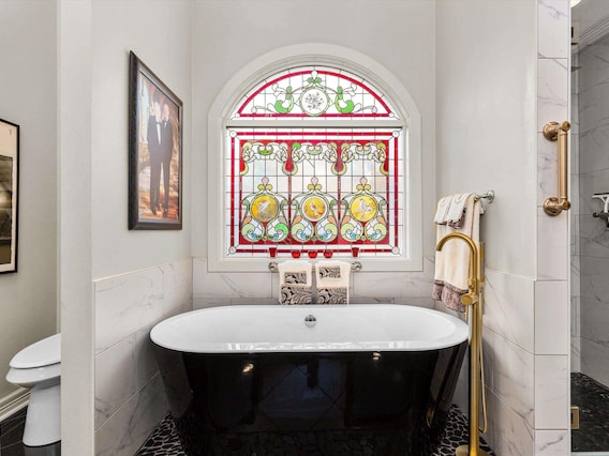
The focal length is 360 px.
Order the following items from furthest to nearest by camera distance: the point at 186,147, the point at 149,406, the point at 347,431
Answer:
the point at 186,147, the point at 149,406, the point at 347,431

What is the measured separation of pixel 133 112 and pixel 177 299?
3.81 ft

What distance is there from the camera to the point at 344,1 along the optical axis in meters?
2.60

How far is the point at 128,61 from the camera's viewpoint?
1734 millimetres

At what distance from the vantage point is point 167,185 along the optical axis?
2.17 metres

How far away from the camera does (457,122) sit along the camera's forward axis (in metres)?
2.20

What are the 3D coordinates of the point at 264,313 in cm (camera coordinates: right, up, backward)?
(-26, -56, -235)

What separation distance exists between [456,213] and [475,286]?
434 mm

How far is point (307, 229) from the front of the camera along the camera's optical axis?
267cm

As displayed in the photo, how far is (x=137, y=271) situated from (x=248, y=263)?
88 cm

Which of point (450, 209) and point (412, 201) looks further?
point (412, 201)

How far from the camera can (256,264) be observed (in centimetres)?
257

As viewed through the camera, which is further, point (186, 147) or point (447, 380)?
point (186, 147)

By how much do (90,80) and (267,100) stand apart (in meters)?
1.41

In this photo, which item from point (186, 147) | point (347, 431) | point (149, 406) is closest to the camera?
point (347, 431)

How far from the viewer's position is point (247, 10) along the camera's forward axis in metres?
2.61

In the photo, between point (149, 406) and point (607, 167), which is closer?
point (607, 167)

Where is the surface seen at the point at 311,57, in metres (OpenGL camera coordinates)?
(0.05, 1.25, -2.61)

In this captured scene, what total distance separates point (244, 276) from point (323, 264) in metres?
0.58

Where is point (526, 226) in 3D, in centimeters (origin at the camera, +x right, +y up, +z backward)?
(95, 1, -148)

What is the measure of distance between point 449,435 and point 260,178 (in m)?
2.01

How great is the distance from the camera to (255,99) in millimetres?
2691

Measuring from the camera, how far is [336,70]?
8.74ft
